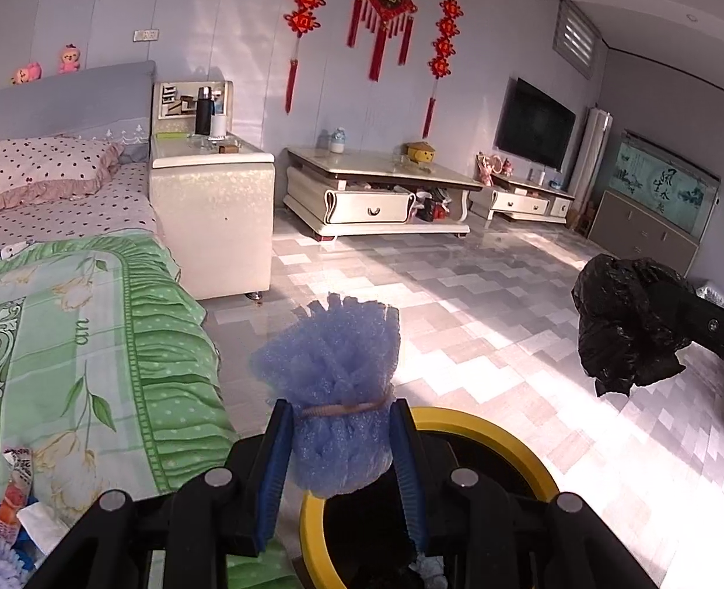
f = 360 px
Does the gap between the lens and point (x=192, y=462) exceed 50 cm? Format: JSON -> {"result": false}
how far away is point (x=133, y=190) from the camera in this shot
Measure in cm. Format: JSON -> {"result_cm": 109.1}
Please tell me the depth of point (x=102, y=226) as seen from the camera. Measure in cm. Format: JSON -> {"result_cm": 84.6}
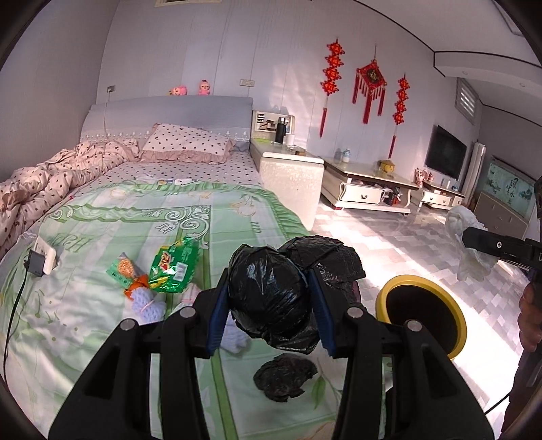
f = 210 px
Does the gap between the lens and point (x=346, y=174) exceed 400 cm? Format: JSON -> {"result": false}
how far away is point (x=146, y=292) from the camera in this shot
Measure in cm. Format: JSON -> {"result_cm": 30.6}
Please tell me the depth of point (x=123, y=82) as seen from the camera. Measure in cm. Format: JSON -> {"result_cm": 158.2}
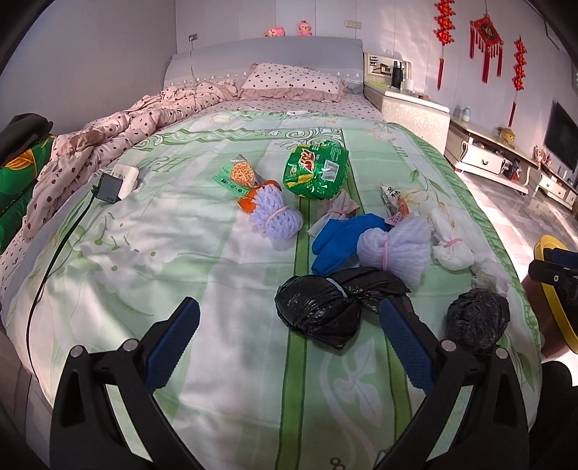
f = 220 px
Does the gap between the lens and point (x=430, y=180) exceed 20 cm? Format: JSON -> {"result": true}
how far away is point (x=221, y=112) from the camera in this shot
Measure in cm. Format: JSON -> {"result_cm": 76.2}
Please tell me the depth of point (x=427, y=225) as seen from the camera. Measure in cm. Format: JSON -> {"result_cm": 19.9}
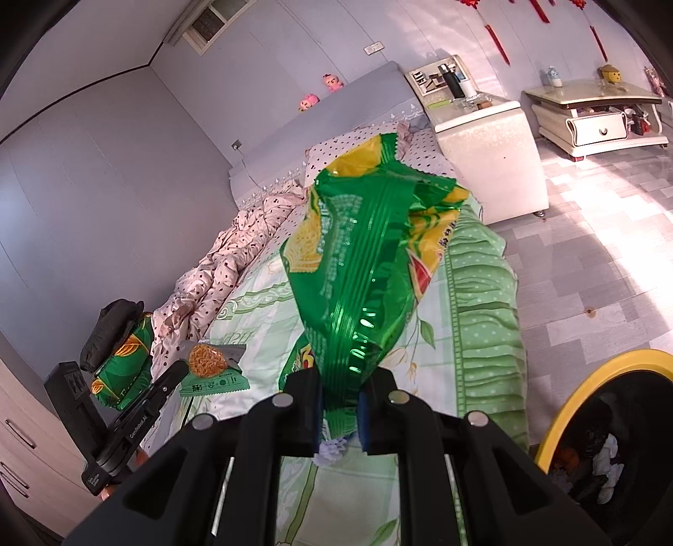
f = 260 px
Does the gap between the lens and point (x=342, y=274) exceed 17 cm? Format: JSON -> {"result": false}
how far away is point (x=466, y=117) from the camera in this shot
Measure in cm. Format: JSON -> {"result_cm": 85.2}
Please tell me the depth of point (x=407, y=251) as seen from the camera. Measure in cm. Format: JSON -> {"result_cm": 8.5}
